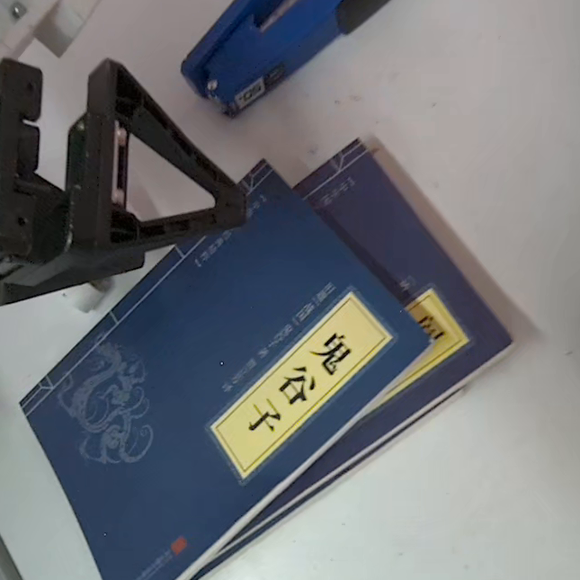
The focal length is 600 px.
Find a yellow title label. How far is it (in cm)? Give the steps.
Location: (344, 341)
Edge pixels: (227, 454), (372, 314)
Span in the image = √((372 - 227)² + (454 - 314)²) = 202 px
Actual span ≈ 9.5 cm
Depth = focal length × actual span / span in the image = 600 × 9.5 / 202 = 28.2 cm
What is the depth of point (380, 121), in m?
0.348
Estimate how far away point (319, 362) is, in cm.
29.3
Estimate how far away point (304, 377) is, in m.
0.293
